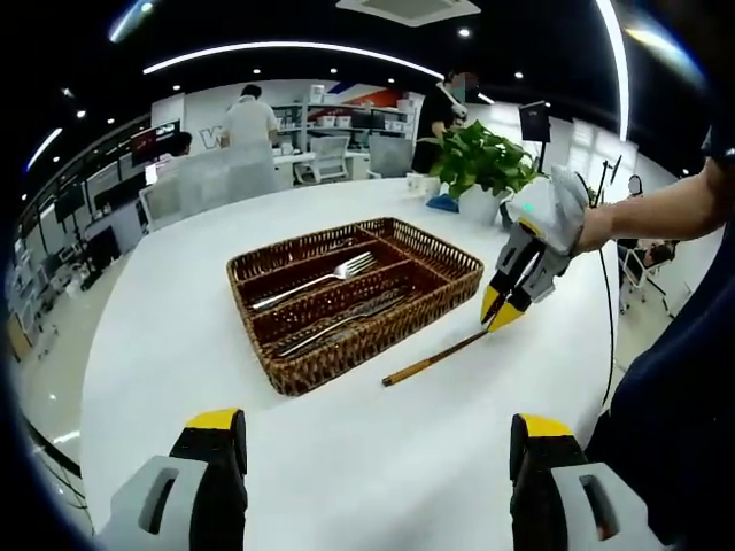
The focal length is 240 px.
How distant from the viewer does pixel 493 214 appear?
0.694 meters

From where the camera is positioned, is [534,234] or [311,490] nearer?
[311,490]

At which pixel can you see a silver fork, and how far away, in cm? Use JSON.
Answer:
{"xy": [327, 278], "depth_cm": 37.0}

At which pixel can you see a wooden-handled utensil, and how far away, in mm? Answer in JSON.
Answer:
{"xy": [431, 363], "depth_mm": 269}

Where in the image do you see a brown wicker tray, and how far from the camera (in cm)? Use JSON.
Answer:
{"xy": [333, 366], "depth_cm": 23.3}

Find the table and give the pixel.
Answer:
[172, 333]

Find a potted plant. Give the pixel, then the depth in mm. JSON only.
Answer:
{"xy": [482, 161], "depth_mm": 546}

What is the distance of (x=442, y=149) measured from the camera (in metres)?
0.648

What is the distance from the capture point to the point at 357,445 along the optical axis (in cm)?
18.7

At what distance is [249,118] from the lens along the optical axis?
4.371ft

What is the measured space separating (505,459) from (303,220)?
65.4 cm

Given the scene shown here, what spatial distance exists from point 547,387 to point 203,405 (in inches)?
15.91

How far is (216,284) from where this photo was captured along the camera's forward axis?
0.362m

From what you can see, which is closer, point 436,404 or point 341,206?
point 436,404

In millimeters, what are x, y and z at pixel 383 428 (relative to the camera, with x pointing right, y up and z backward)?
(2, -123, -203)

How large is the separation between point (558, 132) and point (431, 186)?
15.902 feet

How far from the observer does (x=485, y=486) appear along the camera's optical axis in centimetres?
15.4

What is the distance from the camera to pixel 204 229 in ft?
1.912

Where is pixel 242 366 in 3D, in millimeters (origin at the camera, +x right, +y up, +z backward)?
(-160, -81, -240)

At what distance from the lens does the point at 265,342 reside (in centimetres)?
26.2

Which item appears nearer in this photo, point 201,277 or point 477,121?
point 201,277

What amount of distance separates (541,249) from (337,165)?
8.877ft
